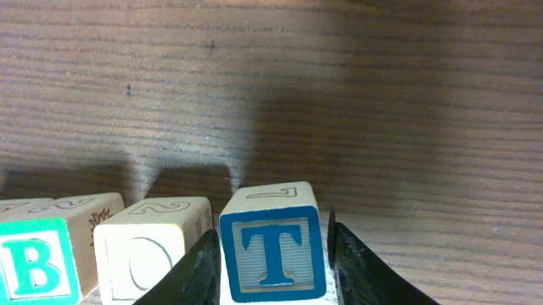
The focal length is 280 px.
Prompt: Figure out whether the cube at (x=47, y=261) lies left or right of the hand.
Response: left

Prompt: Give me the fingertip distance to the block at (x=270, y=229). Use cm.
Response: 1.8 centimeters

